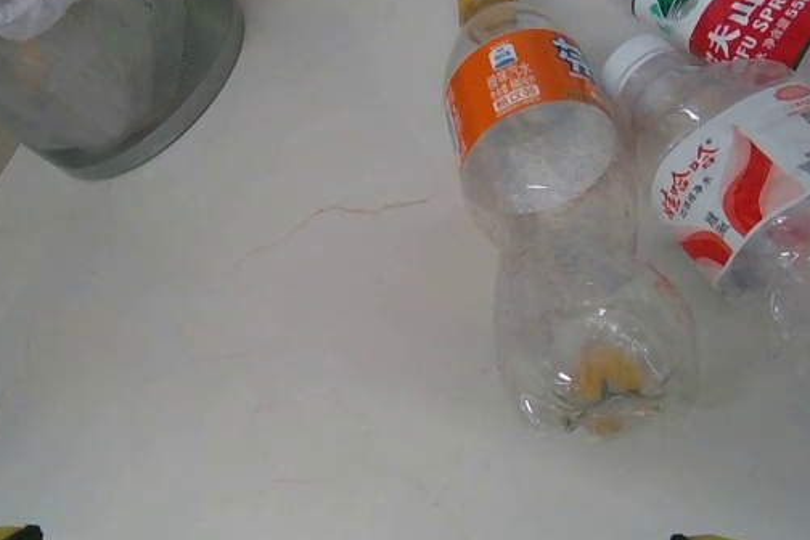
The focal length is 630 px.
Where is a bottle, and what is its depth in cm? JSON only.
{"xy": [593, 327], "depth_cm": 21.7}
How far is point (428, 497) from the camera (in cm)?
28.2
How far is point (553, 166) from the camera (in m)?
0.254
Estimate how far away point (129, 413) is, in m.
0.393
